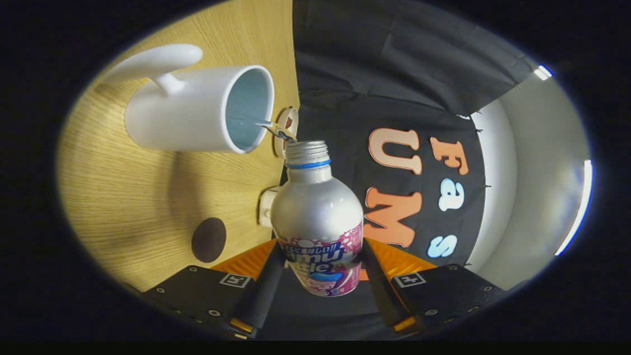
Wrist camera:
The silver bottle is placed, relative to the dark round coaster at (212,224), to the right in this shot.
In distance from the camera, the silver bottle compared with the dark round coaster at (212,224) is closer.
